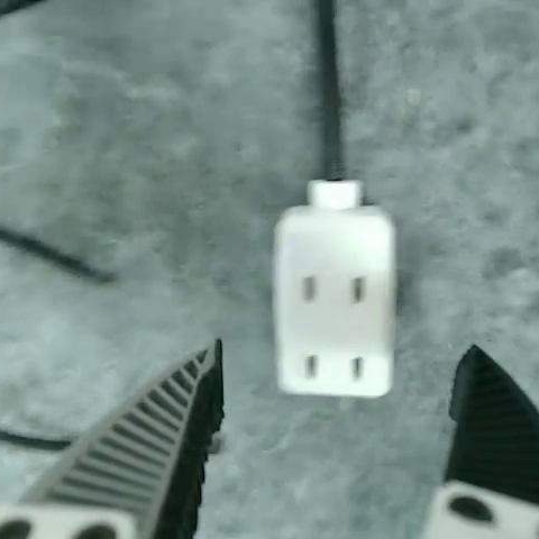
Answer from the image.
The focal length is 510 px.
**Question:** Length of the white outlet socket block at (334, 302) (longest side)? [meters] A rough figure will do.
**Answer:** 0.06

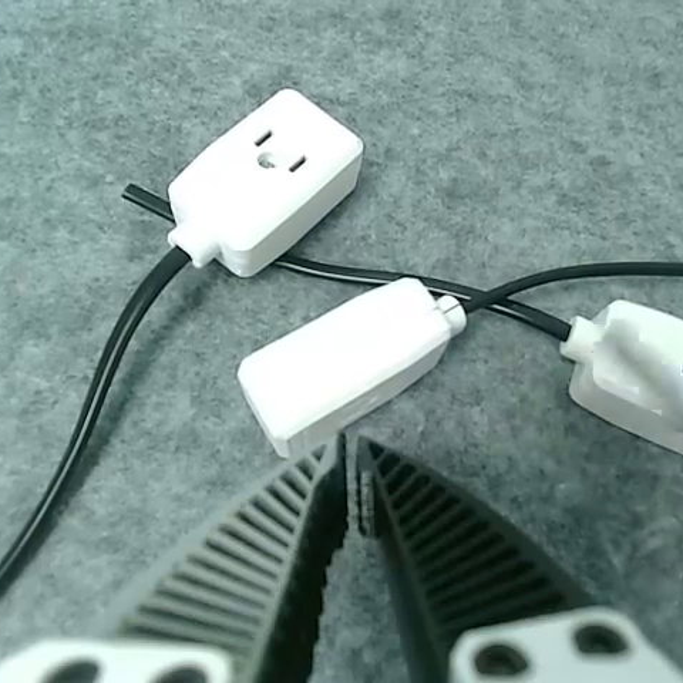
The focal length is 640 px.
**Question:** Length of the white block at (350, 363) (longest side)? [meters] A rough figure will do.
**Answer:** 0.04

